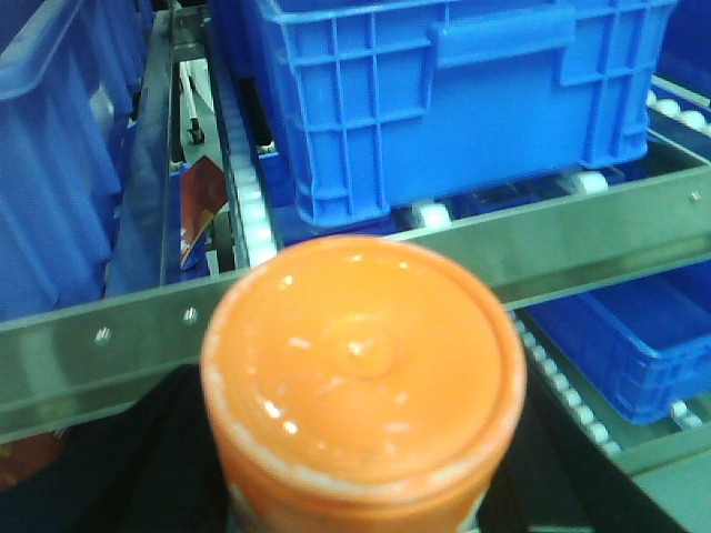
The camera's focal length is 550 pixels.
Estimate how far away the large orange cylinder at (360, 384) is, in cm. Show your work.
Real size ≈ 4.9 cm
Edge pixels: (202, 384), (526, 384)
Size in pixels = 526 − 202 = 324 px
Distance from the camera = focal length × real size ÷ size in pixels = 550 × 4.9 ÷ 324 = 8.3 cm
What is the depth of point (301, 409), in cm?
8.0
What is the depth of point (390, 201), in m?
0.469
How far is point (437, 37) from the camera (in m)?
0.380
